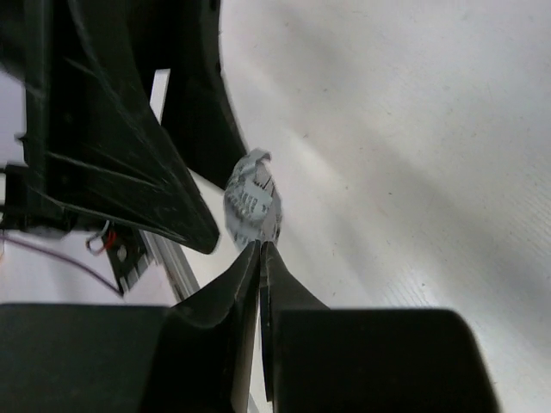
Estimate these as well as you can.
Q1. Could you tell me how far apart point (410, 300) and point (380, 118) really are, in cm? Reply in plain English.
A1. Point (380, 118) lies at a distance from point (410, 300) of about 14.4 cm.

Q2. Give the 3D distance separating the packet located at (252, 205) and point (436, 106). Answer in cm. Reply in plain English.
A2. The straight-line distance between the packet located at (252, 205) and point (436, 106) is 16.9 cm.

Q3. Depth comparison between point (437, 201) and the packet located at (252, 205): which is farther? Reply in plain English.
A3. Ranking point (437, 201) and the packet located at (252, 205) by depth, the farther comes out as point (437, 201).

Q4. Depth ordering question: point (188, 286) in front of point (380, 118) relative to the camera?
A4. no

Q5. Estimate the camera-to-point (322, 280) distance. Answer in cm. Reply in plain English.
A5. The camera sees point (322, 280) at a depth of 28.9 cm.

